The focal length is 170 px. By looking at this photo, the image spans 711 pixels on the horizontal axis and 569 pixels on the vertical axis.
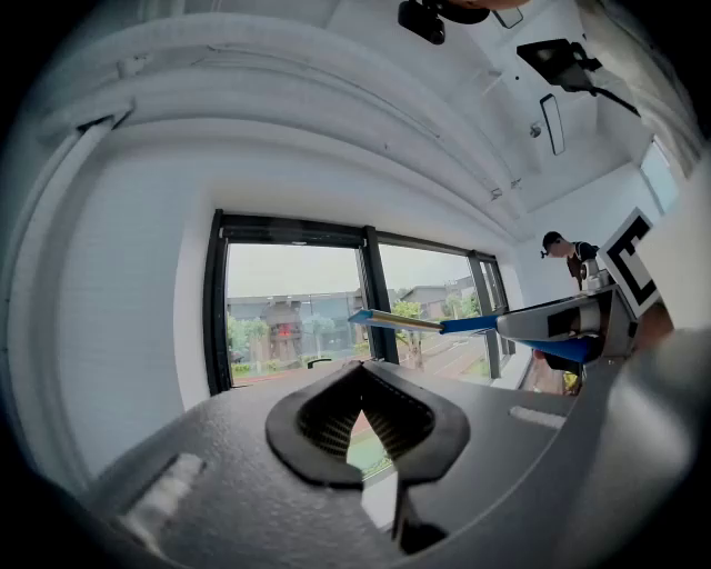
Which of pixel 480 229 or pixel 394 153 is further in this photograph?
pixel 480 229

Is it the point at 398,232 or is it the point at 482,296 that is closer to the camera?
the point at 398,232

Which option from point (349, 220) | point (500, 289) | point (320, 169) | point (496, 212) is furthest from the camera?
point (500, 289)

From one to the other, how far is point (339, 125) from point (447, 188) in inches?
33.44

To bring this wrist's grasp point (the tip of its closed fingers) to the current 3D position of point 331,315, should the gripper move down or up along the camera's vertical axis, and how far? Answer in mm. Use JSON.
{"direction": "down", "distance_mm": 144}

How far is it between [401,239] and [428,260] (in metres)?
0.398

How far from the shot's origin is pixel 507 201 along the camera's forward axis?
1.238 metres

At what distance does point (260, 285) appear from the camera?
798 mm

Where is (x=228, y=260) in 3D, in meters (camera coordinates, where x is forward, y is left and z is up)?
(0.721, 0.653, 0.103)

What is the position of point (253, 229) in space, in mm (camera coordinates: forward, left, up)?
(756, 530, 263)

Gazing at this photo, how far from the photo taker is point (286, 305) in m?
0.842

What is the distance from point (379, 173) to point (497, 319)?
2.940ft

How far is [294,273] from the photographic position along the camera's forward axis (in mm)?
912

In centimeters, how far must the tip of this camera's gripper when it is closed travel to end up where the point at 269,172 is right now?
78.7

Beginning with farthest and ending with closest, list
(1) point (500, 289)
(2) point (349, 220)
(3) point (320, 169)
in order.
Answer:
(1) point (500, 289)
(2) point (349, 220)
(3) point (320, 169)

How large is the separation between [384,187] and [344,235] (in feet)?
1.219

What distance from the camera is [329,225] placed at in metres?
1.001

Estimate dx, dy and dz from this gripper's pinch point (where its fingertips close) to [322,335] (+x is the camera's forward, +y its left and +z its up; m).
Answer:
(0.782, 0.202, -0.246)

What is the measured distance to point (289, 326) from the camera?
0.820 m

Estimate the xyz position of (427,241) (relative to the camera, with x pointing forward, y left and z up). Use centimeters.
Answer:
(148.6, -64.8, 36.9)

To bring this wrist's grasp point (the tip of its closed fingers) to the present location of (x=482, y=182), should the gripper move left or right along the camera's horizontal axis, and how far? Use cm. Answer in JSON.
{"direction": "right", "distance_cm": 94.7}

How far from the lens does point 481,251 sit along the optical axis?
2066 mm

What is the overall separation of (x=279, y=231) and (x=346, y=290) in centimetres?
51.7

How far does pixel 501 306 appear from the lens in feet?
7.087

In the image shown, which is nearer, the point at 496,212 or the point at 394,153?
the point at 394,153

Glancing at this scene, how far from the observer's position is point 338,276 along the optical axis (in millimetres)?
1043

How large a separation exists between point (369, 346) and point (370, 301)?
0.287m
